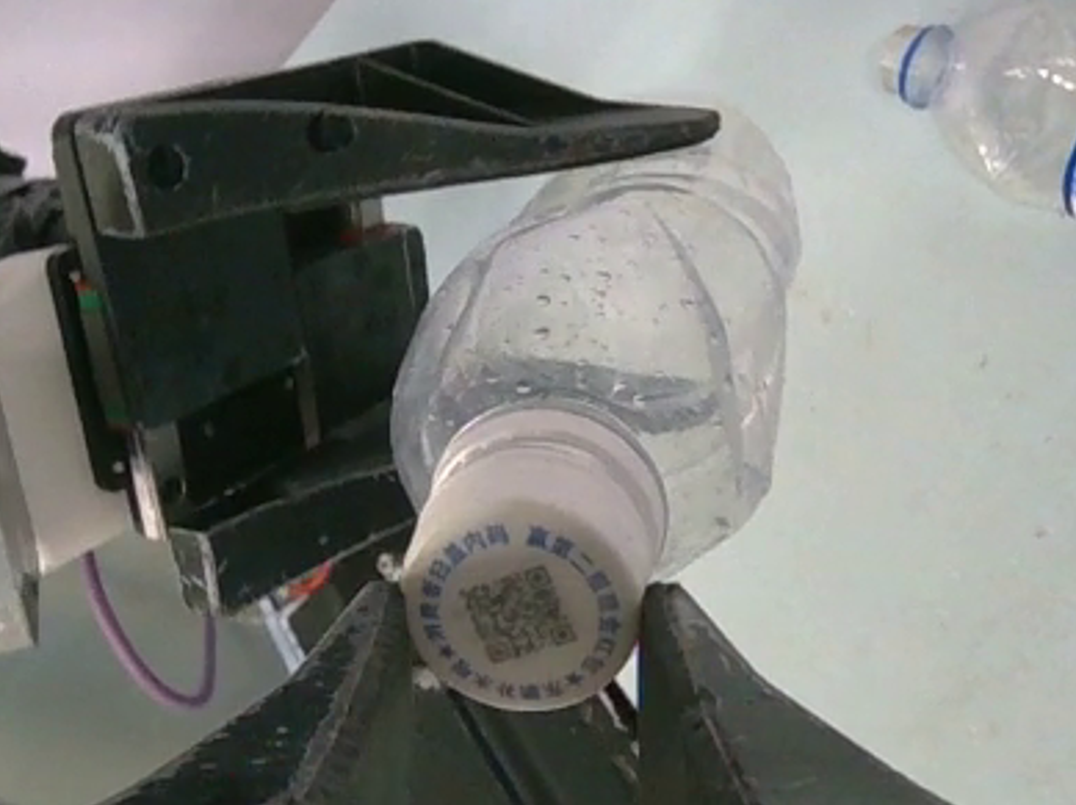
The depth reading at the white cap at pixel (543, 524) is 133 mm.
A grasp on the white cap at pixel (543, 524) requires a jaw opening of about 27 mm.
